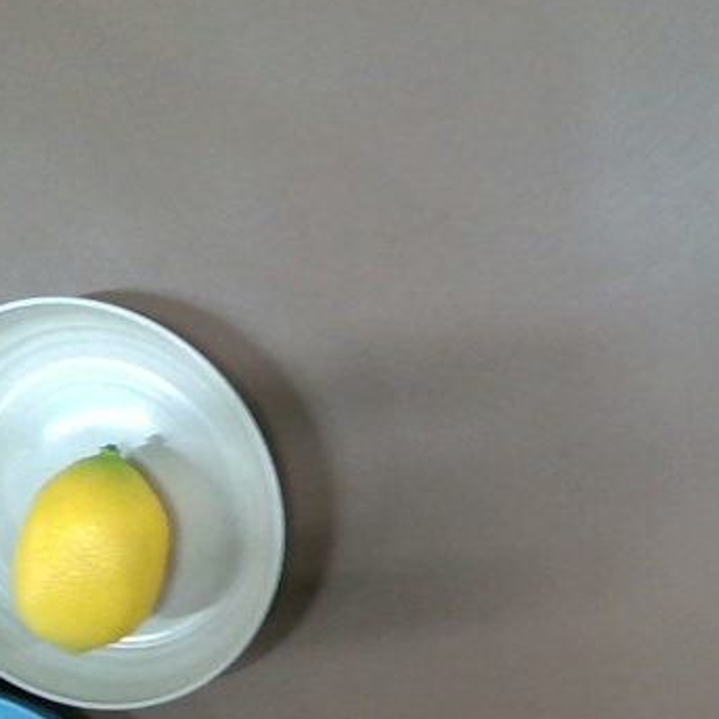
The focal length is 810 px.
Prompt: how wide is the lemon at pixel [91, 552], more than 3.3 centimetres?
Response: Yes

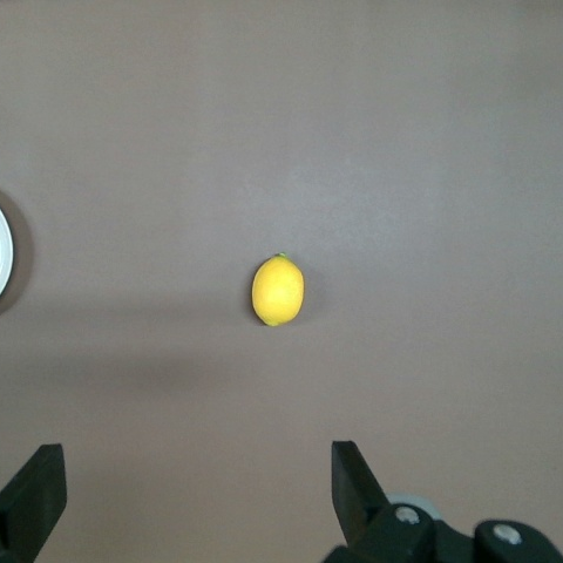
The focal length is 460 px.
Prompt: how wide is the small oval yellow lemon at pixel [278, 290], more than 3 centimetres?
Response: Yes

